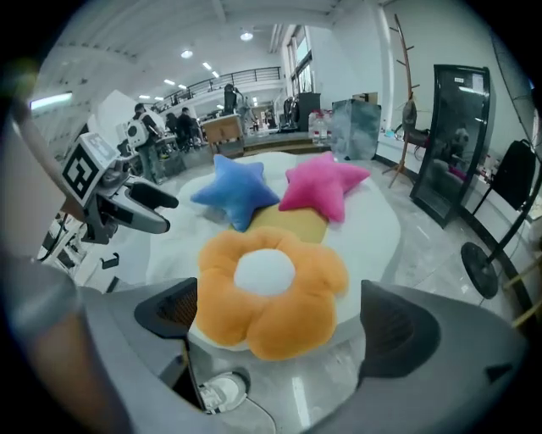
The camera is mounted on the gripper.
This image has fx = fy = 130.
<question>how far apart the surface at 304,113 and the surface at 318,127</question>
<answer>37.8 in.</answer>
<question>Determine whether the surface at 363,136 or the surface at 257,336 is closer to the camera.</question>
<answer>The surface at 257,336.</answer>
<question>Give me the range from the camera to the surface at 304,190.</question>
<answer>17.8 in.</answer>
